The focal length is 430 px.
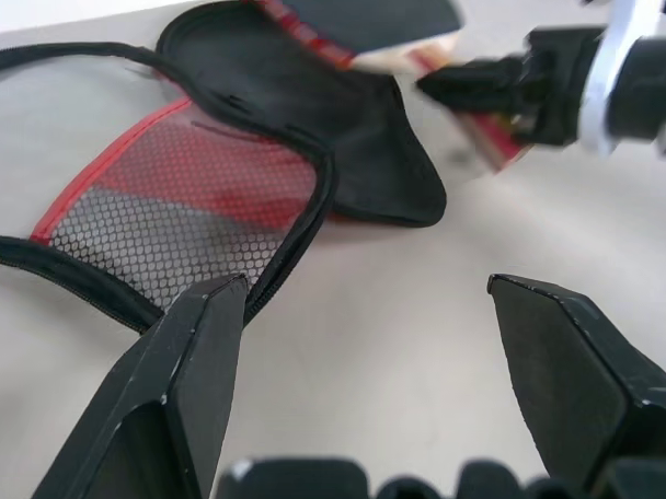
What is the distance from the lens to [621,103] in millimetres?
197

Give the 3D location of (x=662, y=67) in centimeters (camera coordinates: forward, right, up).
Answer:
(18.7, 14.4, 8.0)

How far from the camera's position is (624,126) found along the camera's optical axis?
0.20 metres

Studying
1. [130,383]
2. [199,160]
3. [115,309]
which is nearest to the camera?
[130,383]

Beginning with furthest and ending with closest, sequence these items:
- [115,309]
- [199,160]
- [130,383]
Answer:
[199,160] → [115,309] → [130,383]

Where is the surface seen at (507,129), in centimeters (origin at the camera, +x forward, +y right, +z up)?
(24.0, 9.7, 6.7)

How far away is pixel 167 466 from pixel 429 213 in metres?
0.23

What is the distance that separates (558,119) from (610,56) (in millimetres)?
34

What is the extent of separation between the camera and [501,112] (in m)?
0.23

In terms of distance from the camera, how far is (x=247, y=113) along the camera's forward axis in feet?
0.85

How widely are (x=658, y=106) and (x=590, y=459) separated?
0.19m

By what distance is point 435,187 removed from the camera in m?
0.28

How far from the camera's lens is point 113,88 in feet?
0.92

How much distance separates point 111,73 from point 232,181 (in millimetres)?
146

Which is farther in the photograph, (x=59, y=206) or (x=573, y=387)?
(x=59, y=206)

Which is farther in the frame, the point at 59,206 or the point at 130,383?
the point at 59,206

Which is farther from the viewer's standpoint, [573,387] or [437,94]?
[437,94]

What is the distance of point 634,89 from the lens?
0.631 feet

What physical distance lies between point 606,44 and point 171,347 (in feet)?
0.75

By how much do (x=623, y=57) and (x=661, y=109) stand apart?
29 millimetres

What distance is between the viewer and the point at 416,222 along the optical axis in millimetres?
262

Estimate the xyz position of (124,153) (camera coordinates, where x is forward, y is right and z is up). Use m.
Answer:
(0.222, -0.107, 0.049)

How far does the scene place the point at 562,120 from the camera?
0.22 metres
